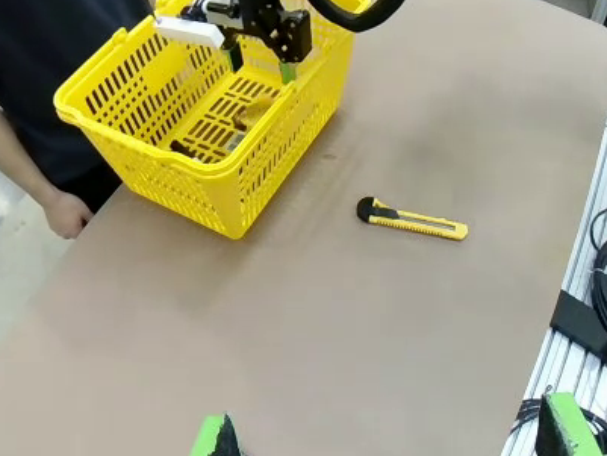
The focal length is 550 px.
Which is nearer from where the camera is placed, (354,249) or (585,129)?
(354,249)

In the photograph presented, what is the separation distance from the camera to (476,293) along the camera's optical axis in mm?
637

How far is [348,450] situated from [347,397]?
59mm

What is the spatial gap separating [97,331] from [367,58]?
0.589m

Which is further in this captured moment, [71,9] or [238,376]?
[71,9]

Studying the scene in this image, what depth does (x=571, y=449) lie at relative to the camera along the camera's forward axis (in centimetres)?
10.2

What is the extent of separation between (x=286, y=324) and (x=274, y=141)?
0.210 meters

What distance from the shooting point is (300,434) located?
1.829 ft

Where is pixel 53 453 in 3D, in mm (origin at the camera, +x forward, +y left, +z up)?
(551, 293, -254)

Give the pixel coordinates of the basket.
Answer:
(144,129)

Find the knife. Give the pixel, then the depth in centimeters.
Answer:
[412, 221], 68.5 centimeters

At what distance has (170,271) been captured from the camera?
67.3cm

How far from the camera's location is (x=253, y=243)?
0.690 metres

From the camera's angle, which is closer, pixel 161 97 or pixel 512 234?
pixel 512 234

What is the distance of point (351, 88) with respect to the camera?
0.835 metres

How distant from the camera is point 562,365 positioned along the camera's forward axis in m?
0.720

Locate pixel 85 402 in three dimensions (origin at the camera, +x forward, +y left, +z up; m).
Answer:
(0.585, 0.257, -0.199)

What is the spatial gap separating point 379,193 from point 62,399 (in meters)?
0.478

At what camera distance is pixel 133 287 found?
2.178 feet
